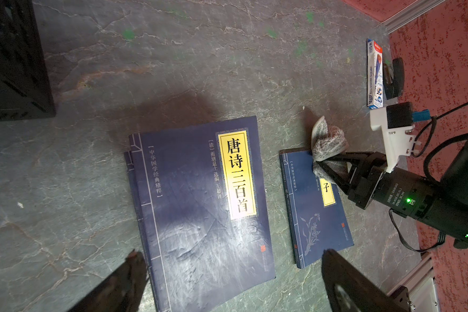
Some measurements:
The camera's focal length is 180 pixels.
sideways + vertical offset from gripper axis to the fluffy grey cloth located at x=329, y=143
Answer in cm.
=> 16.7 cm to the right; 3.3 cm down
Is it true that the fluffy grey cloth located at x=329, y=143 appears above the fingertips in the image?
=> yes
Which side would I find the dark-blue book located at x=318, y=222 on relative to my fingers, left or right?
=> right
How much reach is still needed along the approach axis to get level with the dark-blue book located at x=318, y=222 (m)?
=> 0.185 m
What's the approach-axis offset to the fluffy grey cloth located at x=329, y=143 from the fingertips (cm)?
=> 23.0 cm
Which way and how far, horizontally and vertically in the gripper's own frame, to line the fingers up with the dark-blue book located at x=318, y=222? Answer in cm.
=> 15.8 cm to the right; 16.4 cm down
